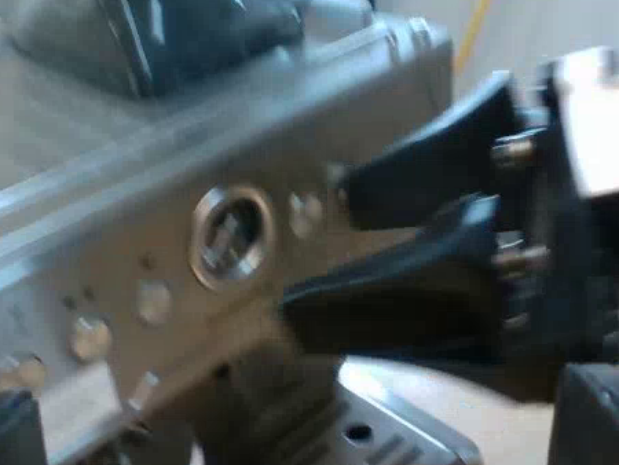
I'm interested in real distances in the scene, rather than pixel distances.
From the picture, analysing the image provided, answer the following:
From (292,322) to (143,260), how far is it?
0.093 meters

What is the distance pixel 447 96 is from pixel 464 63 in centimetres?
120.8

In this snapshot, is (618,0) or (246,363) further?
(618,0)

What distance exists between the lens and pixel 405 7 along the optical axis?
159.0cm

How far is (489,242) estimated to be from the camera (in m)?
0.227

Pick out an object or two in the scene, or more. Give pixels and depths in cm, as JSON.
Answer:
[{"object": "drip tray", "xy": [413, 451], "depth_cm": 53.7}, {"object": "smoky bean hopper", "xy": [138, 0], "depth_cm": 34.6}]

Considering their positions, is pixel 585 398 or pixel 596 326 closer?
pixel 585 398

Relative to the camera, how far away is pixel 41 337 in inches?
11.53

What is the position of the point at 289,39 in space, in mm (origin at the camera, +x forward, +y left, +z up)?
(419, 10, 96)

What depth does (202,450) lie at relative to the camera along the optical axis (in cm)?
52.8

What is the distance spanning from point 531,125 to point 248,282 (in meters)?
0.154

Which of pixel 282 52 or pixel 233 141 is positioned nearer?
pixel 233 141

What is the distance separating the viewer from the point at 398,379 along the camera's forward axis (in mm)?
683

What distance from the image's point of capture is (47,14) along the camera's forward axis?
0.394 meters

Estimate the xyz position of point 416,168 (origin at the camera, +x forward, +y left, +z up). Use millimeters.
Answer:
(290, -37, 22)

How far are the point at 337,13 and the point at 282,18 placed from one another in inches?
1.92

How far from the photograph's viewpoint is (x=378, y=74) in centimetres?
38.6

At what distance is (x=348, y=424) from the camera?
1.843 ft
